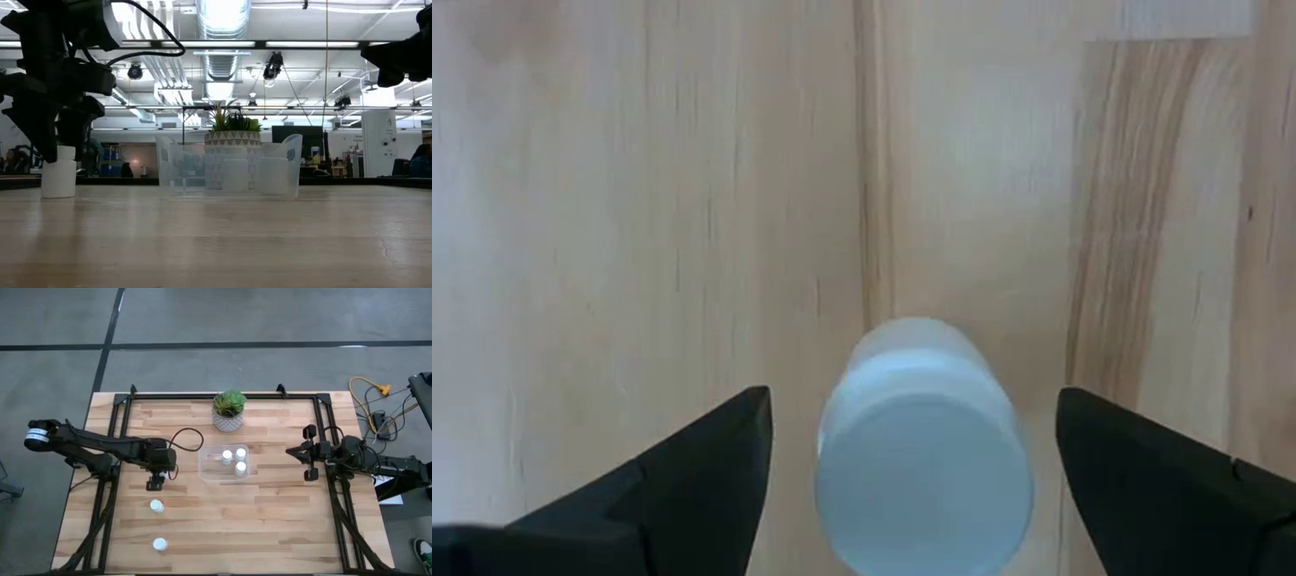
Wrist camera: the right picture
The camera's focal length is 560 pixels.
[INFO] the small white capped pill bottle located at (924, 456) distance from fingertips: 0.020 m
